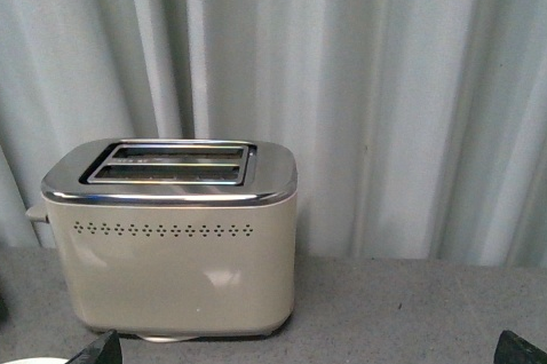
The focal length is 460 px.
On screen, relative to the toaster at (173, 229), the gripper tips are lower.
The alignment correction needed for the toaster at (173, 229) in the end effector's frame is 9 cm left and 13 cm down.
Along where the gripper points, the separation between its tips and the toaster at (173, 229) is 29 cm.
